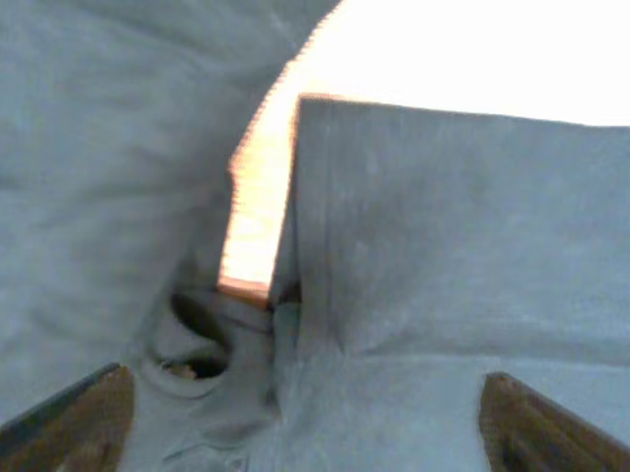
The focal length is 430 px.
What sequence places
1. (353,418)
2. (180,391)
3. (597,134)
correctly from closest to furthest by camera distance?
(597,134), (180,391), (353,418)

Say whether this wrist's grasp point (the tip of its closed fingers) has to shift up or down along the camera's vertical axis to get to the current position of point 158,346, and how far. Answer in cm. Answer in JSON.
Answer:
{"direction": "down", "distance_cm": 3.5}

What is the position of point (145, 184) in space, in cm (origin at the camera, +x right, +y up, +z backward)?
(-10.2, 3.1, -25.3)

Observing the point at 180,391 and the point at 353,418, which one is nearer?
the point at 180,391

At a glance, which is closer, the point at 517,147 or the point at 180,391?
the point at 517,147

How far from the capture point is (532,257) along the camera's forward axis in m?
0.250

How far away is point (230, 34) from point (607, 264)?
252 millimetres

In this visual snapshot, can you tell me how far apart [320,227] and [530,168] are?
0.409 ft

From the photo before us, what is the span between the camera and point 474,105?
0.239 m

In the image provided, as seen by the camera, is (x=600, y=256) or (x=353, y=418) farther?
(x=353, y=418)

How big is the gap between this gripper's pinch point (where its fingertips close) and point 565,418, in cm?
5.0

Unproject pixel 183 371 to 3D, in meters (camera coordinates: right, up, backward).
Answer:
(-0.082, -0.084, -0.262)

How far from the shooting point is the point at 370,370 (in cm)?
27.4

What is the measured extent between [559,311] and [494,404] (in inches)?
7.76

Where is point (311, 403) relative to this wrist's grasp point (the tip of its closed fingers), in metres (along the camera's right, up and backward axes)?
(0.000, -0.077, -0.188)

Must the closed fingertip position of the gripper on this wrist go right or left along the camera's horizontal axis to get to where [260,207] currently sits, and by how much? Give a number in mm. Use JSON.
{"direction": "left", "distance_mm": 32}

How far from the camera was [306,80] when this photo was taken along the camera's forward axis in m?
0.247

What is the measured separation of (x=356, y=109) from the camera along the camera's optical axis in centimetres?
24.7

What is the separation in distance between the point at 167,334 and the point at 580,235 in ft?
0.830

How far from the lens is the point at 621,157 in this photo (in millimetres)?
235

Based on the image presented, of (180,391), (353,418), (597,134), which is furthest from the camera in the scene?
(353,418)

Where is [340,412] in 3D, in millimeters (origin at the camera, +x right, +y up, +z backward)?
(17, -117, -282)

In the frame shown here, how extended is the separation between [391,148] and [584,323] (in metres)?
0.155

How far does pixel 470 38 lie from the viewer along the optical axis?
23.3 centimetres

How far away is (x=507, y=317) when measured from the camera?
0.258 metres

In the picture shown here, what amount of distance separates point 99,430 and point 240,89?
0.208 m

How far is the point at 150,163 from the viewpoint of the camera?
25.1 cm
